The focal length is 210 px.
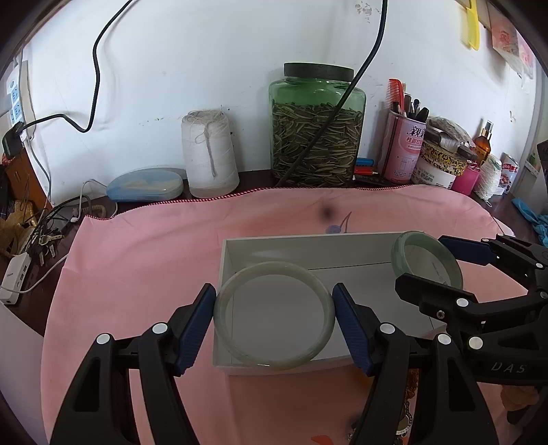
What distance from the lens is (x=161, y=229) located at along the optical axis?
0.21m

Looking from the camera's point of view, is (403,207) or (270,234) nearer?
(270,234)

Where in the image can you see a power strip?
(14, 277)

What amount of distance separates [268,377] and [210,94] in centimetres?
32.8

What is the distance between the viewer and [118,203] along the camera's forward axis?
286 mm

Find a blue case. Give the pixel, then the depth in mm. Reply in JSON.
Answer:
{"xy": [146, 185], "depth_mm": 273}

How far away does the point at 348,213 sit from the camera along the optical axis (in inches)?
9.31

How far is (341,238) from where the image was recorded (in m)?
0.17

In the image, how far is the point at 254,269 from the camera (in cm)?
12.0

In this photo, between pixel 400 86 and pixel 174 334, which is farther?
pixel 400 86

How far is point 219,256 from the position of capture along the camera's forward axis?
20.3 centimetres

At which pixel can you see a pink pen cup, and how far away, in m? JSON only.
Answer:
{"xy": [406, 144], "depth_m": 0.255}

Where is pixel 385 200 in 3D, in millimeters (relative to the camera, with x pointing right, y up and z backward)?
(148, 43, -253)

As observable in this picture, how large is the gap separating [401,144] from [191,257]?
1.073ft

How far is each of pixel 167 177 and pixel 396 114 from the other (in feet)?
1.18

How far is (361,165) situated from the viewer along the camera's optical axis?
33.6 cm

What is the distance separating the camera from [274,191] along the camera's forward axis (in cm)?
21.7

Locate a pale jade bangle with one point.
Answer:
(226, 329)

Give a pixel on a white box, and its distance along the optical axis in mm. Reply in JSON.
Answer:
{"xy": [274, 246], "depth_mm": 164}

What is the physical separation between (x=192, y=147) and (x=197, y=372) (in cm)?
23.6

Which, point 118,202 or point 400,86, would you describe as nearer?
point 400,86

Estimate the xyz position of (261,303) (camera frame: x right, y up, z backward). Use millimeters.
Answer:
(-12, -59, -169)
